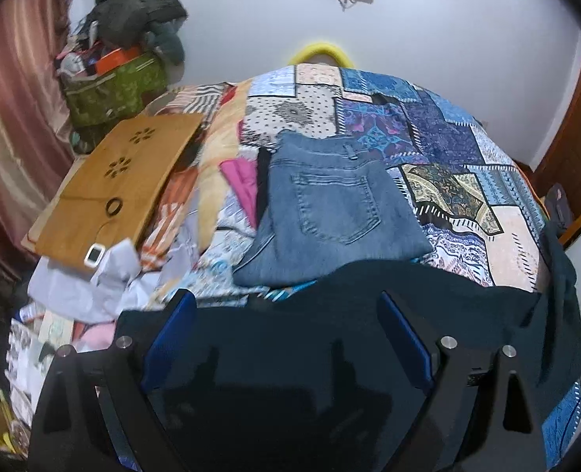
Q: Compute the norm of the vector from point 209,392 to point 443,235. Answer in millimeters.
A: approximately 354 millimeters
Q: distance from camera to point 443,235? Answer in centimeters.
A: approximately 30.7 centimeters
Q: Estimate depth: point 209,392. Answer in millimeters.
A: approximately 171 millimeters
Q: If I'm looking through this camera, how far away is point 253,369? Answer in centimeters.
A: approximately 18.2 centimeters
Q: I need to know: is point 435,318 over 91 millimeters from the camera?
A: yes
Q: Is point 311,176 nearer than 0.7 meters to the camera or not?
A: yes
